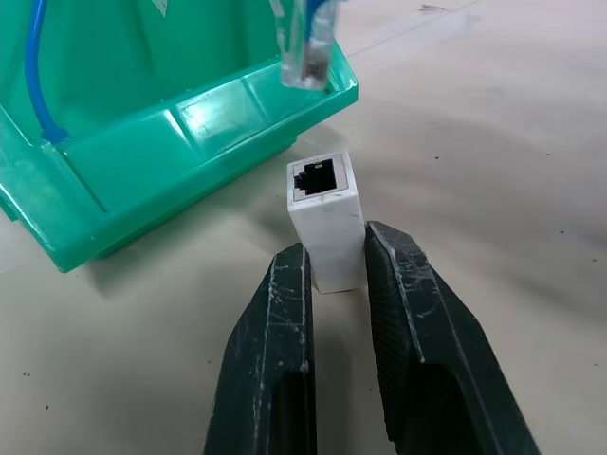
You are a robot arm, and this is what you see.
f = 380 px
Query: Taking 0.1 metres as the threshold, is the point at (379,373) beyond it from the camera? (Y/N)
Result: N
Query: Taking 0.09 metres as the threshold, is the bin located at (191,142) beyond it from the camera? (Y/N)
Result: Y
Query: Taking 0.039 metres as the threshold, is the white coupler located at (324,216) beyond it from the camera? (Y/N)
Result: Y
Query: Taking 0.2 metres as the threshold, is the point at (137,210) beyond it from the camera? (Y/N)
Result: N
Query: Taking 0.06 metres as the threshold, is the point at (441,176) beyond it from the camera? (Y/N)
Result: Y
